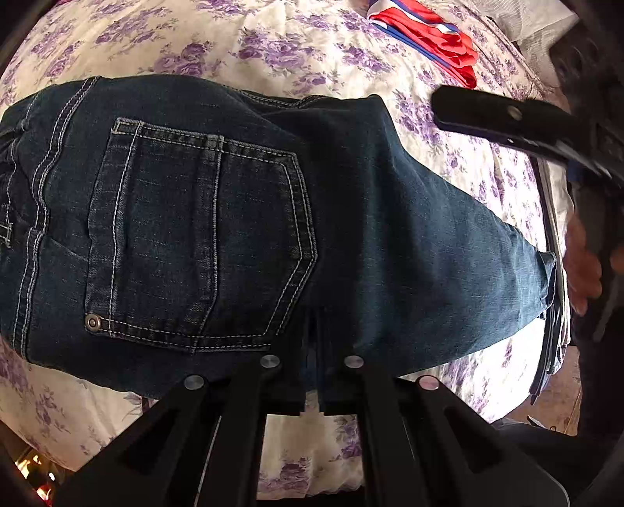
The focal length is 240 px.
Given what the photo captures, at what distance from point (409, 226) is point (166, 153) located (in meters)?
0.14

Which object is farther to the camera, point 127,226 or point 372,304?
point 372,304

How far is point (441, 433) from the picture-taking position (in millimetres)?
43

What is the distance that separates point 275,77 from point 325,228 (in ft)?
0.42

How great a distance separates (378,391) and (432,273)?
10.2 cm

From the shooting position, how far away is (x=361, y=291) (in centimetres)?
12.0

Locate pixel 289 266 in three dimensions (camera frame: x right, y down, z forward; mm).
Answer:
(-10, 5, 115)

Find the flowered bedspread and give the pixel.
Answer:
[312,46]

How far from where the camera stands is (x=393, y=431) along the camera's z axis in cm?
4.5

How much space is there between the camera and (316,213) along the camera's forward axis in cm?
11.9

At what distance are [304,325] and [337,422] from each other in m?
0.09

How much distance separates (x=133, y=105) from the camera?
84 mm

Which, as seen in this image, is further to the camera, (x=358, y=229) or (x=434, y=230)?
(x=434, y=230)

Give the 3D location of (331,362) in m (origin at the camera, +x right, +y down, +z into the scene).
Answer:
(0.008, 0.038, 0.078)

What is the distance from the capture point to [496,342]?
198 mm

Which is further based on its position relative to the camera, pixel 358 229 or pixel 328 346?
pixel 358 229

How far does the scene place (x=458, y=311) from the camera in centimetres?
15.0

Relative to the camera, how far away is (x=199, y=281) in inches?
3.89
